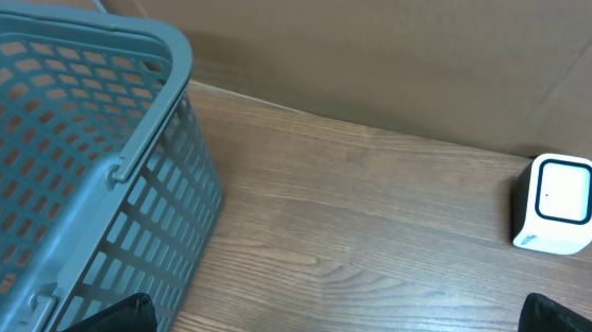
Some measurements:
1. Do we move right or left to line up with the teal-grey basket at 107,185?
Pretty sure it's left.
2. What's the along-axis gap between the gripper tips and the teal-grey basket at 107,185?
About 0.178 m, forward only.
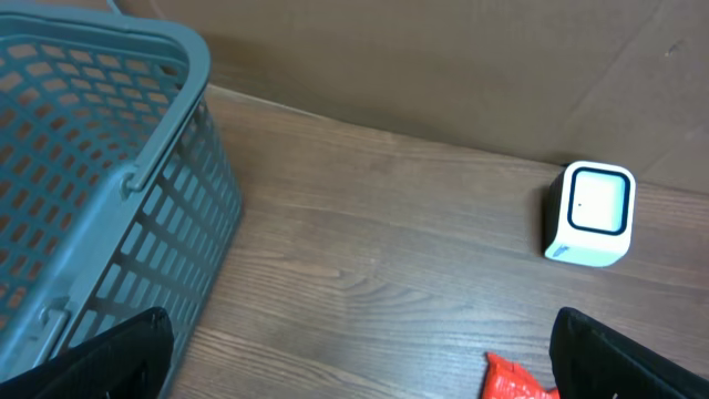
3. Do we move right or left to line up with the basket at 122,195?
Pretty sure it's left.
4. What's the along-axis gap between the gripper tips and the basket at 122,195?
About 0.172 m, forward only.
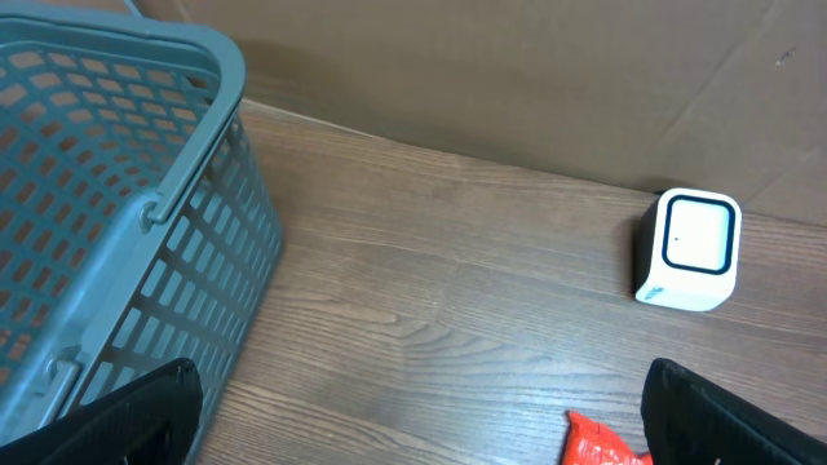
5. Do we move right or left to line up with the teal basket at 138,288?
Pretty sure it's left.
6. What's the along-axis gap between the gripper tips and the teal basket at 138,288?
About 0.151 m, forward only.
